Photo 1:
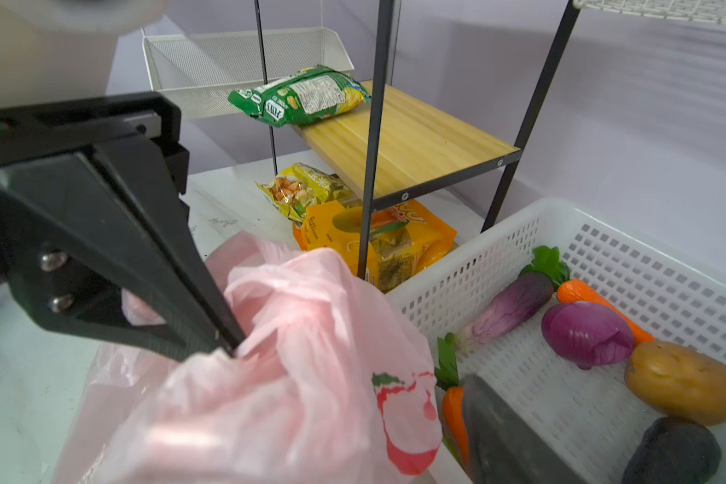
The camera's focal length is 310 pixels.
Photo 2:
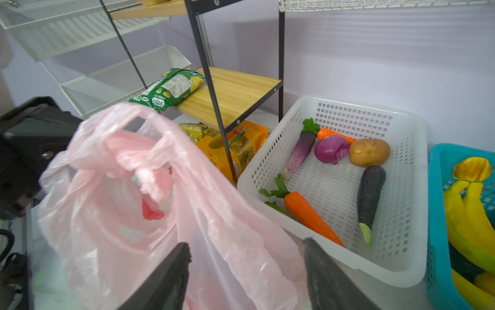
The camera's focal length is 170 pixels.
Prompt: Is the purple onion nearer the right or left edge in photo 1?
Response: Right

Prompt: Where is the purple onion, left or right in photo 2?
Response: Right

